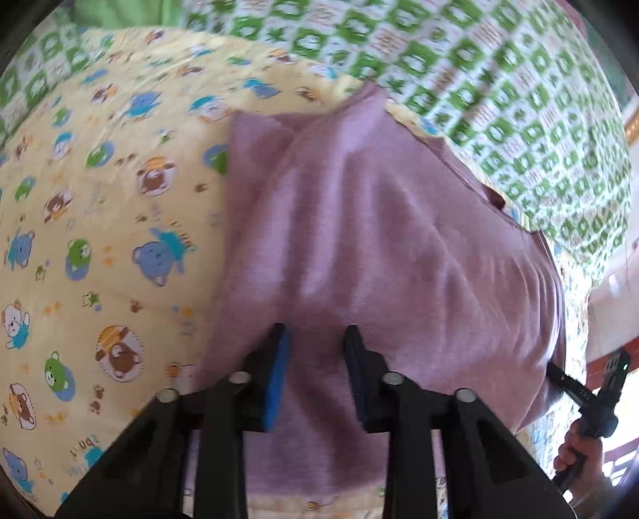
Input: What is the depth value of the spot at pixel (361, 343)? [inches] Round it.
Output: 4 inches
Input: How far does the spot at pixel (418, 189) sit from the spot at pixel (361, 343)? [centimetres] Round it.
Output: 16 centimetres
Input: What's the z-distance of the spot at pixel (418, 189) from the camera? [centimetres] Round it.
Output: 20 centimetres
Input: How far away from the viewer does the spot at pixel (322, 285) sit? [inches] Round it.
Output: 5 inches
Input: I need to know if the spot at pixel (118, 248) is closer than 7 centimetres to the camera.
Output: No
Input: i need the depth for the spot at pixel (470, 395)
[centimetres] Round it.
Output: 6 centimetres
